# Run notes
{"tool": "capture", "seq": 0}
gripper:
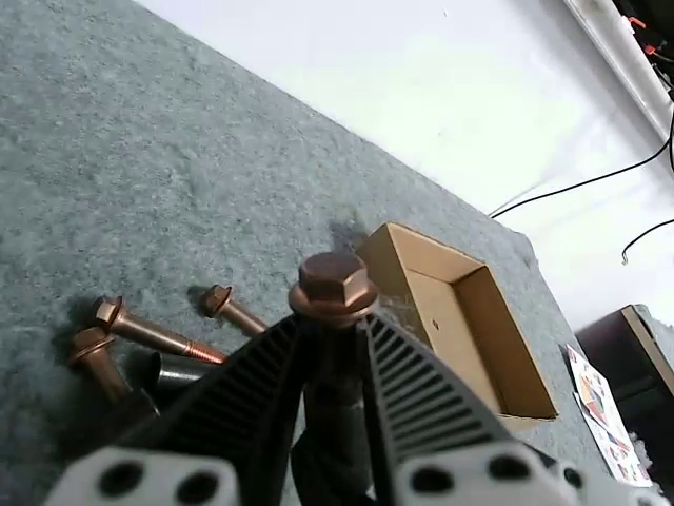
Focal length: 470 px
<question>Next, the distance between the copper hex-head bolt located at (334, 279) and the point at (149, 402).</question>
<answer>4.6 inches</answer>
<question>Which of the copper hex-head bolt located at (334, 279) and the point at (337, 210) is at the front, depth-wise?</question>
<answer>the copper hex-head bolt located at (334, 279)</answer>
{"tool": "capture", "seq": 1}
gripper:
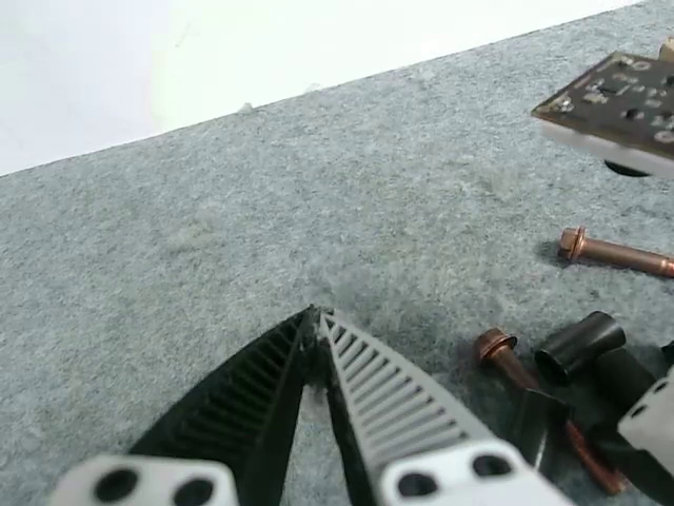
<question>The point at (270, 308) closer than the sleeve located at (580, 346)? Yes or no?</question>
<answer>no</answer>
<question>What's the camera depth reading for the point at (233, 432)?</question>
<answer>3.4 inches</answer>
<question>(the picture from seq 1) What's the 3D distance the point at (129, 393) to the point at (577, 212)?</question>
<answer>10.1 inches</answer>
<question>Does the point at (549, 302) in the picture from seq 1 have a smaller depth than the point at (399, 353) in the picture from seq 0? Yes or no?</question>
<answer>no</answer>
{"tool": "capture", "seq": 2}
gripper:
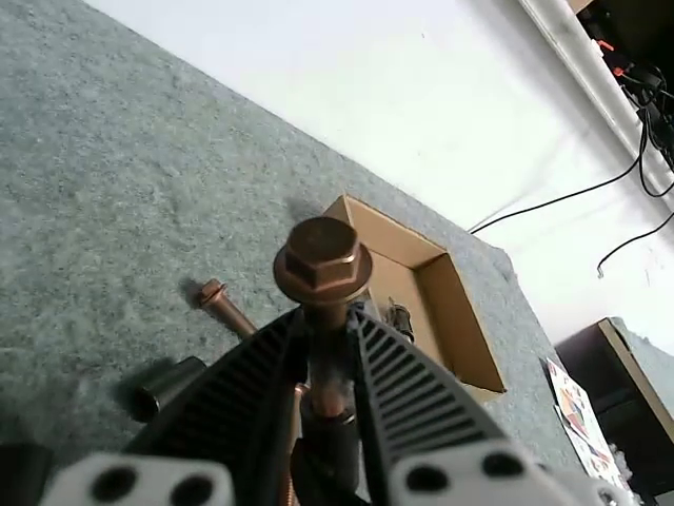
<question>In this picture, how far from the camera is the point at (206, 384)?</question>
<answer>4.0 inches</answer>
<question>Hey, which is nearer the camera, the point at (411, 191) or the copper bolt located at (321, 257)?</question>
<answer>the copper bolt located at (321, 257)</answer>
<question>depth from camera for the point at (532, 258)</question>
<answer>34.2 inches</answer>
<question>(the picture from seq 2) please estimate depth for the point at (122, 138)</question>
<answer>11.9 inches</answer>
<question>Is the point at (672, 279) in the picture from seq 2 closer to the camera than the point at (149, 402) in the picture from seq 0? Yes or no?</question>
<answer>no</answer>
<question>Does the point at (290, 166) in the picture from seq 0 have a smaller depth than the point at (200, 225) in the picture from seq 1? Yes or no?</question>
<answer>no</answer>
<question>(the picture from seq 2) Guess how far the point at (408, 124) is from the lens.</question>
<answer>22.2 inches</answer>
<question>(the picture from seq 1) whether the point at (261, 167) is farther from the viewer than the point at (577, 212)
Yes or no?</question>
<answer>yes</answer>
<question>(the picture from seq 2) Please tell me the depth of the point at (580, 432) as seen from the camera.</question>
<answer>20.2 inches</answer>
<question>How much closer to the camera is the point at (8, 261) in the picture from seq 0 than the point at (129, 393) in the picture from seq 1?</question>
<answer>1.4 inches</answer>
